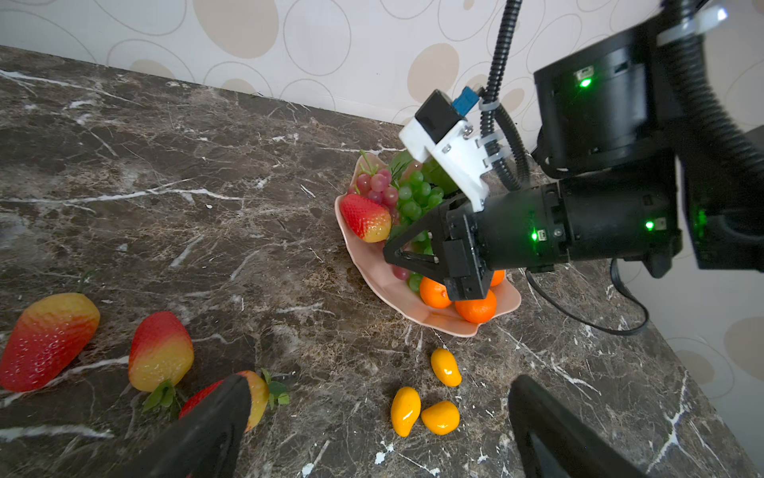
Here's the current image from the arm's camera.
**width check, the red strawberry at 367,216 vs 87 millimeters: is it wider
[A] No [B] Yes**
[A] No

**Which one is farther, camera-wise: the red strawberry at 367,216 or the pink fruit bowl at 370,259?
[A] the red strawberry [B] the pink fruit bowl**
[B] the pink fruit bowl

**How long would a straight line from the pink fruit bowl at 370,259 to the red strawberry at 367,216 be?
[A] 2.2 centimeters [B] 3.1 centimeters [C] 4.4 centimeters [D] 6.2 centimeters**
[D] 6.2 centimeters

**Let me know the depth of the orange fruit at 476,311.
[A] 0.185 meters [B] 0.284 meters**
[B] 0.284 meters

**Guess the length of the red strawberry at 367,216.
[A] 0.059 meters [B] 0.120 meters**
[A] 0.059 meters

